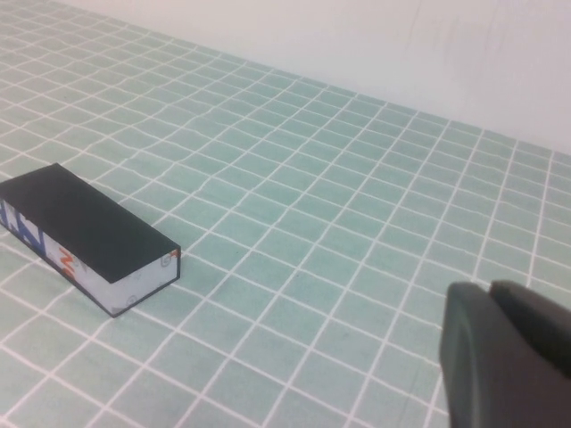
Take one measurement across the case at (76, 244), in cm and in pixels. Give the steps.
Physical span ≈ 7.3 cm
Edge pixels: (56, 269), (113, 201)
Span in pixels = √((113 − 56)² + (269 − 201)²) = 89 px
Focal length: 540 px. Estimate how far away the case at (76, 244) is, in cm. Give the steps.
Depth = focal length × physical span / span in pixels = 540 × 7.3 / 89 = 44.3 cm
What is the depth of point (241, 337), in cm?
42.4
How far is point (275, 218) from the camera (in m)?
0.55
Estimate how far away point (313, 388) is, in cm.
39.3
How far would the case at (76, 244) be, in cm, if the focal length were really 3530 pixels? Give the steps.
Depth = focal length × physical span / span in pixels = 3530 × 7.3 / 89 = 289.5 cm
